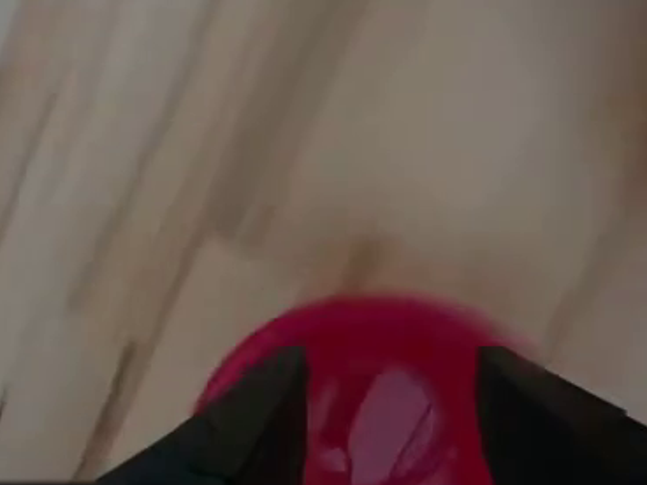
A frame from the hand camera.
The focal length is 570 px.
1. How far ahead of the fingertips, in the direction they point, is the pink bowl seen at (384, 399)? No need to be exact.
7 centimetres.
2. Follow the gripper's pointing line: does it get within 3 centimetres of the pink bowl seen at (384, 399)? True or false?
False.
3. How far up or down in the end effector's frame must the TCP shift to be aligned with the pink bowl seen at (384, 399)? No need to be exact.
Down: 5 centimetres.
